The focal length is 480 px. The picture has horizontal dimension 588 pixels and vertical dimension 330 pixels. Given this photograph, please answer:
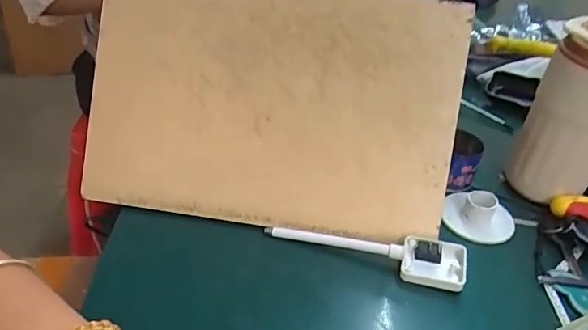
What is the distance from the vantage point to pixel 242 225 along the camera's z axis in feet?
1.323

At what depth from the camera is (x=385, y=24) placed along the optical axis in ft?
1.233

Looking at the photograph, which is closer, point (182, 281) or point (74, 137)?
point (182, 281)

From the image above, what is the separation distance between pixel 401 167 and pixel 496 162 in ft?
0.746

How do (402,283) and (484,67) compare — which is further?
(484,67)

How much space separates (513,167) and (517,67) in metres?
0.304

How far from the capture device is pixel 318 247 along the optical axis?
39.2 centimetres

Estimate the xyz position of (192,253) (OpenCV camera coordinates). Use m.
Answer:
(-0.085, 0.074, 0.402)

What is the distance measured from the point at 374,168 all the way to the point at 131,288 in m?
0.226

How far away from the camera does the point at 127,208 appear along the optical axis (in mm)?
405

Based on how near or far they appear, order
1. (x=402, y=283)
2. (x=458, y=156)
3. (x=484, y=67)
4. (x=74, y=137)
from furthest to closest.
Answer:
(x=74, y=137) → (x=484, y=67) → (x=458, y=156) → (x=402, y=283)

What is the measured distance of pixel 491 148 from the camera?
1.872ft

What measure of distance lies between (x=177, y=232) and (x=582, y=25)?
38.3 centimetres

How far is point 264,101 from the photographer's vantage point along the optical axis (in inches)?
15.39

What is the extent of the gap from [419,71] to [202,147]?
0.646 ft

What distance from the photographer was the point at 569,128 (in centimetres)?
41.6

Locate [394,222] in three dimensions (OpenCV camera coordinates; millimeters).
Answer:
(83, 48, 395)

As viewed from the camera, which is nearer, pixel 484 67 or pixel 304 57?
pixel 304 57

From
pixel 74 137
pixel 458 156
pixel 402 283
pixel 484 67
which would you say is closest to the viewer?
pixel 402 283

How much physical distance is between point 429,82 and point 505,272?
6.45 inches

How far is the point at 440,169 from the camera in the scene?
0.393 meters

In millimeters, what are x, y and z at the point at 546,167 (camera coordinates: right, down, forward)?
(230, 2, 437)

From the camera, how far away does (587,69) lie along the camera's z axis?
39.4 centimetres
